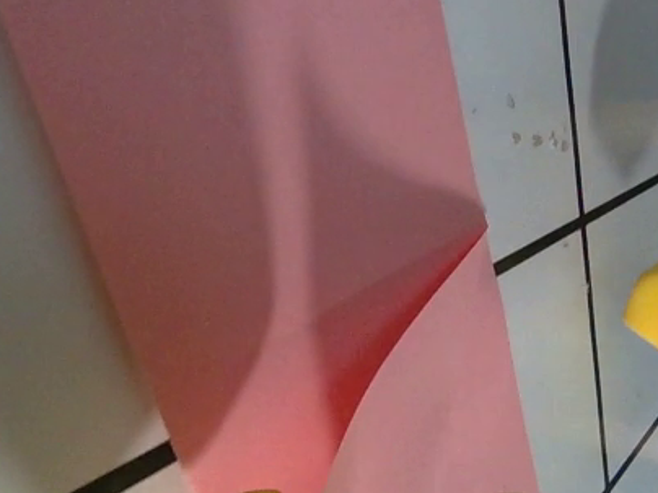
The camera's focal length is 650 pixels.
Which is at less depth: the point at x=326, y=316 or the point at x=486, y=296?
the point at x=326, y=316
In terms of distance from the camera, does the point at x=175, y=83 exceed the point at x=461, y=139?
no
What is the true 3D distance from the point at x=175, y=83 to the point at x=326, y=316? I need it in inches.
1.9 in
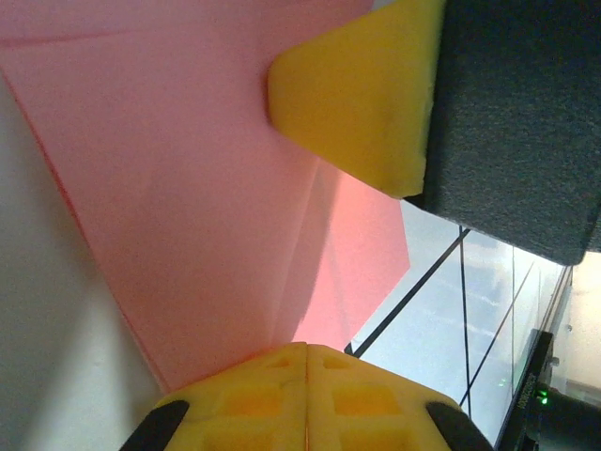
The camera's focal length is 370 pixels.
Which is at less depth: the point at x=331, y=243 or the point at x=208, y=360?
the point at x=208, y=360
What is the true 3D distance from the point at x=208, y=360 to the point at x=140, y=287? I need it in inches.
0.9 in
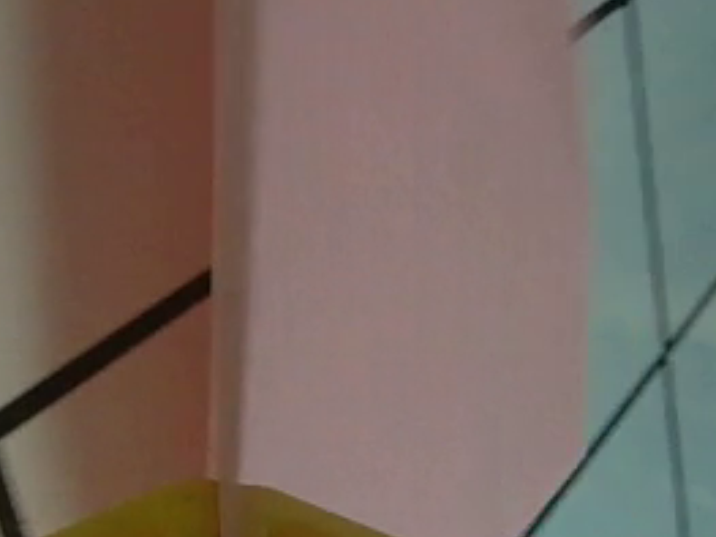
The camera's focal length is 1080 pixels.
Which is at less depth: the point at x=436, y=481 or the point at x=276, y=23?
the point at x=276, y=23
What is the true 3D distance from the point at x=276, y=23 to the point at x=488, y=219? I need it in inches.
3.1 in
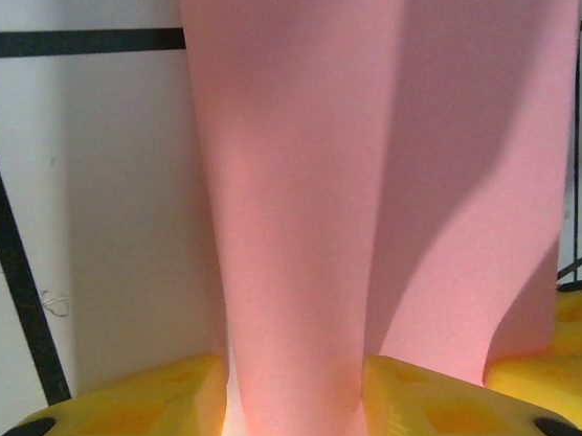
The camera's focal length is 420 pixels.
Which is at less depth: the point at x=497, y=209 or the point at x=434, y=375?
the point at x=434, y=375
What is the true 3D distance from the point at x=434, y=375 to the point at x=215, y=39? I need it in inches.
3.0 in
